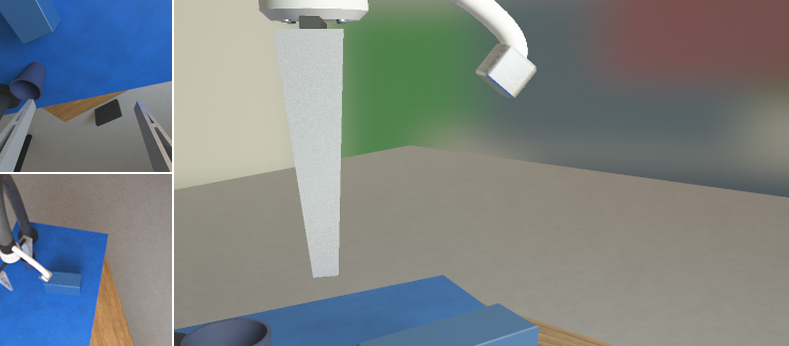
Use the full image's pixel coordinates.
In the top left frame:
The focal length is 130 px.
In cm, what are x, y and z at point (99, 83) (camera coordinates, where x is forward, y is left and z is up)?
(36.3, -3.8, 0.7)

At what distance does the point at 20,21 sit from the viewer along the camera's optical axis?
18.7 centimetres

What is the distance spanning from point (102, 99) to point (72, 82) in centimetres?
11.2

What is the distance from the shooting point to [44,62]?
0.319 m

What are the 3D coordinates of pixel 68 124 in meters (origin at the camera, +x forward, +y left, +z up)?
(1.957, 0.269, -0.600)

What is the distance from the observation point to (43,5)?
0.190 meters

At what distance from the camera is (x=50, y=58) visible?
312 mm

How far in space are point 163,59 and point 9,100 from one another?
1.428 ft

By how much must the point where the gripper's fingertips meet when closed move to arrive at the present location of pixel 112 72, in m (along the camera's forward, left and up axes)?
(0.209, -0.071, 0.056)

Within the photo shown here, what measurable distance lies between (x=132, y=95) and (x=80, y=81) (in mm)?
1330

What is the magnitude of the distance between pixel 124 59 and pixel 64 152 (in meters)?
2.760

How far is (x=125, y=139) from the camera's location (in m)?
2.255

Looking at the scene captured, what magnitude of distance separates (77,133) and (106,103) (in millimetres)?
853

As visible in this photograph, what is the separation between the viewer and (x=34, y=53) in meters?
0.303

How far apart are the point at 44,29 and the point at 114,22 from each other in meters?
0.146

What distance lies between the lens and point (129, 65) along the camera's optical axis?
12.79 inches

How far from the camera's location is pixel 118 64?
32.4cm

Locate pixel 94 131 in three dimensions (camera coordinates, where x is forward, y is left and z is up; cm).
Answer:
(209.3, -14.5, -76.1)

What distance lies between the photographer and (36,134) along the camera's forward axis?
2.150 m
